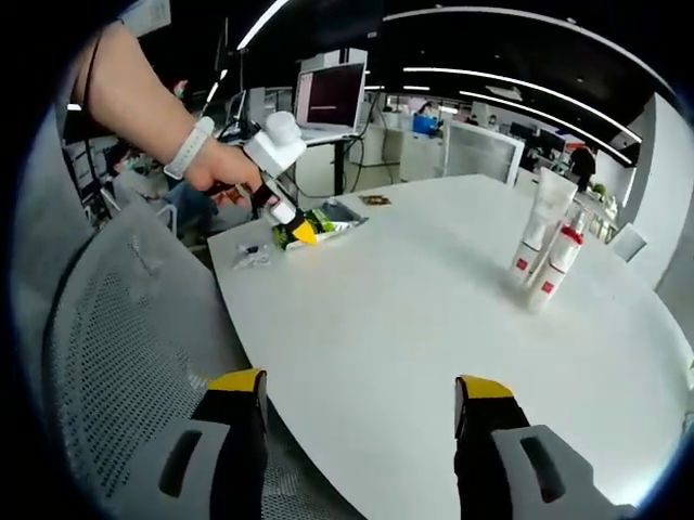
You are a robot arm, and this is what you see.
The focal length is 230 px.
Q1. closest to cam between the spot at (410, 264) and the spot at (401, 239)?
A1. It looks like the spot at (410, 264) is nearer.

Q2. distance camera the spot at (397, 228)
Roughly is fine.
A2. 41 cm or so.

Q3. Find the depth of the spot at (451, 132). Roughly is fine.
A3. Its depth is about 97 cm.

Q4. What's the distance between the spot at (484, 138) and the spot at (401, 239)? Roughly is fine.
A4. I get 95 cm.

Q5. Find the depth of the spot at (457, 346). Roughly is fine.
A5. 22 cm or so.

Q6. how far away is the spot at (484, 138) from the camera in this shot
Roughly is fine.
A6. Roughly 88 cm.

